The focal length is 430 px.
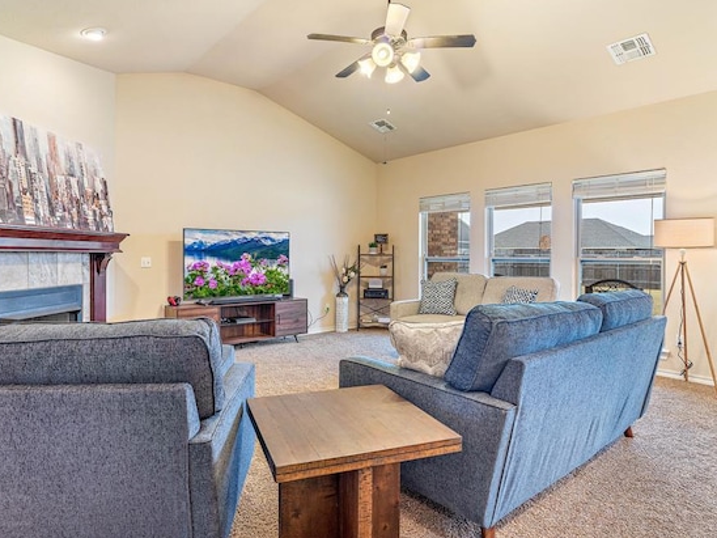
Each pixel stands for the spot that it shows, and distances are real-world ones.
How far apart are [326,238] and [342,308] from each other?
107 centimetres

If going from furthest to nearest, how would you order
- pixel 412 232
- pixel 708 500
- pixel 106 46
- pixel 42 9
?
1. pixel 412 232
2. pixel 106 46
3. pixel 42 9
4. pixel 708 500

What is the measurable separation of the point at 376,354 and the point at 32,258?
136 inches

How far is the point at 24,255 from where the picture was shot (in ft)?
10.9

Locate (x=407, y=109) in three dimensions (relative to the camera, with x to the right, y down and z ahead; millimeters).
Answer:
(592, -1941, 5288)

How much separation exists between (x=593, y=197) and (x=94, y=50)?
16.9 feet

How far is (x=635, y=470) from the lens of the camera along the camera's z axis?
94.4 inches

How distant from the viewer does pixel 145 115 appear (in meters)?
4.79

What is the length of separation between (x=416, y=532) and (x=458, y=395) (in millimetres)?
616

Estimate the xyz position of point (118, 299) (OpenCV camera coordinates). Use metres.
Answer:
(-2.63, 0.33, 4.64)

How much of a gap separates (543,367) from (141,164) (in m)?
4.69

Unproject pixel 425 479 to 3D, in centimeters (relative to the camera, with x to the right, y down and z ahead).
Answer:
(29, 90, 186)

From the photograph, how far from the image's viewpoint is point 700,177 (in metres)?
4.06

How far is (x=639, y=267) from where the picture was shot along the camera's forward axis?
4.59m

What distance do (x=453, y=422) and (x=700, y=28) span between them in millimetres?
3681

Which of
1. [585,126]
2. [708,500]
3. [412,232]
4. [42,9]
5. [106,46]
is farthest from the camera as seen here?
[412,232]

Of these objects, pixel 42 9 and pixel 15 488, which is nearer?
pixel 15 488

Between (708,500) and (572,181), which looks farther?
(572,181)

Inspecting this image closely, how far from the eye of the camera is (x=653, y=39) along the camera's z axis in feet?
11.7

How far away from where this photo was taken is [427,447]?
1.38 meters

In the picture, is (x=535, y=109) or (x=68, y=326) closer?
(x=68, y=326)

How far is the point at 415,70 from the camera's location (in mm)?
3456

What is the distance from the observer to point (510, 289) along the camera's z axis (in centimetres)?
461
